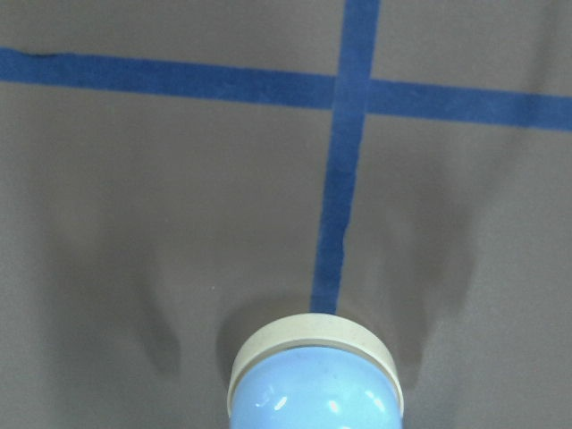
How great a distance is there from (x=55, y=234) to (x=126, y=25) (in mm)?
76

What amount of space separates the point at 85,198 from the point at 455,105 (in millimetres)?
124

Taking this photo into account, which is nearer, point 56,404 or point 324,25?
point 324,25

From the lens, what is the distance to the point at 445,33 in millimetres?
118

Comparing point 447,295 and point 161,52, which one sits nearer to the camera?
point 161,52

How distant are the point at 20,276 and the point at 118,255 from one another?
0.04 m

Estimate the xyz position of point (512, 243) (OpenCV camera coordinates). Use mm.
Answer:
(77, 9, 141)

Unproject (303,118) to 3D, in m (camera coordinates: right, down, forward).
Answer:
(0.005, -0.030, 0.129)

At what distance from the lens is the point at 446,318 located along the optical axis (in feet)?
0.50

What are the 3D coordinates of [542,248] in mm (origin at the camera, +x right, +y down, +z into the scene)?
(87, 11, 141)

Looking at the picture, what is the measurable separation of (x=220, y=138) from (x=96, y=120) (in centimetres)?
4.0

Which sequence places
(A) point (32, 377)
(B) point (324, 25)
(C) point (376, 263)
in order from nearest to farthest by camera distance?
(B) point (324, 25), (C) point (376, 263), (A) point (32, 377)

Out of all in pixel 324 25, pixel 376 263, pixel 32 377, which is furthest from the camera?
pixel 32 377

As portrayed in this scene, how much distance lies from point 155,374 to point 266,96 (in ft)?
0.39

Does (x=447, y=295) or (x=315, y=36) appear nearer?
(x=315, y=36)

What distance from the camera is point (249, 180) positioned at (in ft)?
0.45

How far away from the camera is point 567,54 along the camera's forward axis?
11.8 centimetres

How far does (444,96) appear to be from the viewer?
125mm

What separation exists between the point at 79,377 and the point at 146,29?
0.14 metres

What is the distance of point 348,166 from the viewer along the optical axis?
13.4 cm

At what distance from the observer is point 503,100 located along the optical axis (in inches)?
4.90

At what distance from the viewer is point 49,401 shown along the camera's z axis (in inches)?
6.94

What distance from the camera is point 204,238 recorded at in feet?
0.47
